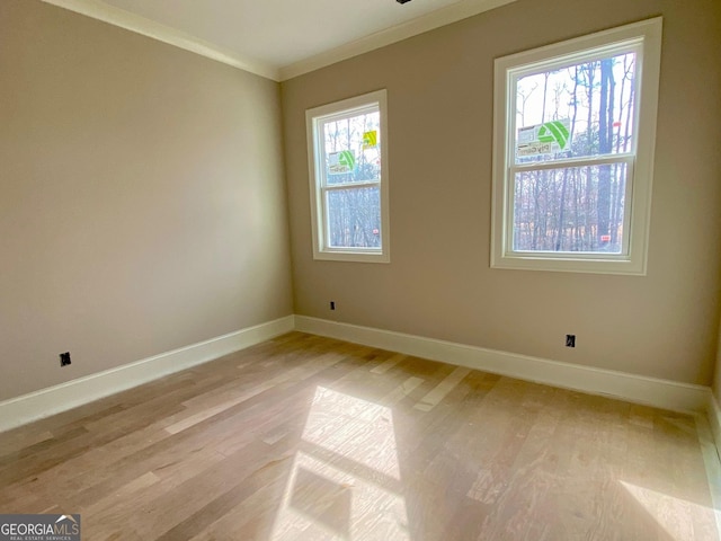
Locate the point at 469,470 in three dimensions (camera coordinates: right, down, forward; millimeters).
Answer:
(561, 1032, 1925)

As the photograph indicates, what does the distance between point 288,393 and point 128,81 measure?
2.73 m

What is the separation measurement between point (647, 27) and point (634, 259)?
4.67ft

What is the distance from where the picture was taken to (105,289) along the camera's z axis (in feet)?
9.50

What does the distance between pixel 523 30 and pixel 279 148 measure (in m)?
2.59

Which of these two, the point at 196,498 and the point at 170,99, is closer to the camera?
the point at 196,498

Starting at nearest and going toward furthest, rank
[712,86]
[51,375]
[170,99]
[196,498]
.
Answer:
1. [196,498]
2. [712,86]
3. [51,375]
4. [170,99]

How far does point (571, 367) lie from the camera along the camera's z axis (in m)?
2.78

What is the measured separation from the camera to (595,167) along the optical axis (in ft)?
8.39

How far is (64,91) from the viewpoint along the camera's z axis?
2.62 m

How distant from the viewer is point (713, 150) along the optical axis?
2199 mm

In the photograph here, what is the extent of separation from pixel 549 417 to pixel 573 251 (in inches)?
46.1

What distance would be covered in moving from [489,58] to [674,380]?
2.60 metres

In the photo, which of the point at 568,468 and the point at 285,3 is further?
the point at 285,3

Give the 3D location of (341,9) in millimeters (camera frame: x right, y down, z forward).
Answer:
(-143, -2012, 2877)

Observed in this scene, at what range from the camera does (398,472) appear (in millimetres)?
1920

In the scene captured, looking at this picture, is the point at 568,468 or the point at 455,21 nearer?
the point at 568,468

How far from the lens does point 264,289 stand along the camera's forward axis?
414 centimetres

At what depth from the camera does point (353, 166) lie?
3828 millimetres

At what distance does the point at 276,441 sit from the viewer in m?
2.23

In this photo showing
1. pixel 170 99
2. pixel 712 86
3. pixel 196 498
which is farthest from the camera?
pixel 170 99

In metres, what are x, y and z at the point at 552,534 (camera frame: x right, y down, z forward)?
(0.79, 1.08, 1.53)

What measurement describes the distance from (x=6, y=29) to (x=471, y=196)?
3.34 metres
